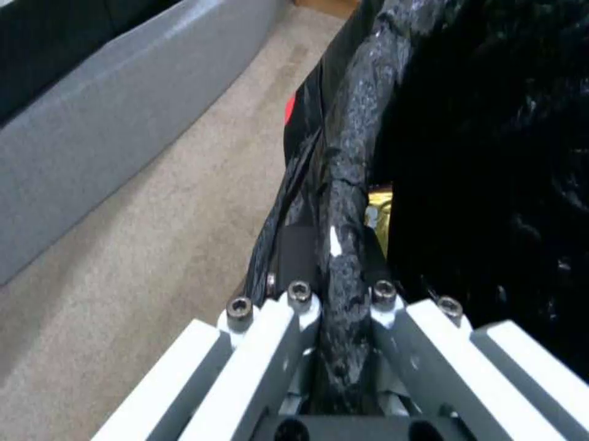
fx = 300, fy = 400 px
Work out how far the crinkly black bag @ x=349, y=203 is from the camera's viewpoint. Use metres.

Approx. 0.102 m

From this vantage point, how far off is the spot at pixel x=227, y=40 in metres?

Approx. 0.678 m

Find the real distance, not the image one, between the spot at pixel x=446, y=391 and the crinkly black bag @ x=349, y=203. Use metres.

Approx. 0.050 m

At what distance from the camera does the spot at pixel x=489, y=388 appear in metres?

Approx. 0.063 m

Between the spot at pixel x=199, y=289 and the spot at pixel x=227, y=40, how far is it in metres?

Approx. 0.437 m

From the camera, how far is the spot at pixel x=5, y=241 in metres?

Approx. 0.425 m

Say the depth of the spot at pixel x=195, y=258. Use metres.

Approx. 0.513 m

Depth check: is the spot at pixel x=199, y=289 in front of the spot at pixel x=538, y=356 from the camera's point of view? Write 1 for yes and 0 for no.

0

